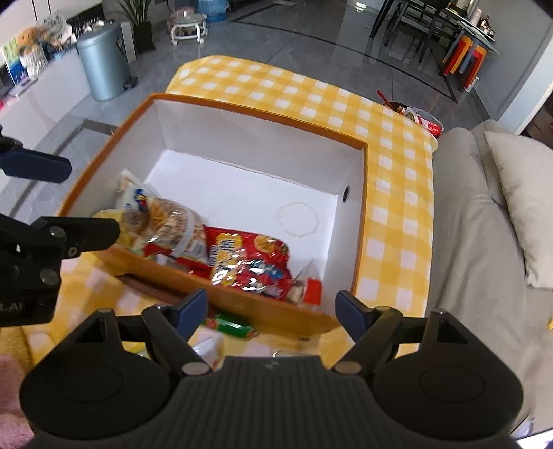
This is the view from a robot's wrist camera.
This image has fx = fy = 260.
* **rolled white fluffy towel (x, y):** Rolled white fluffy towel not visible.
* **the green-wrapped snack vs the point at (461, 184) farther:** The point at (461, 184).
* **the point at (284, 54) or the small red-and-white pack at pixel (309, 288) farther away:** The point at (284, 54).
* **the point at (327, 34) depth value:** 176.9 cm.
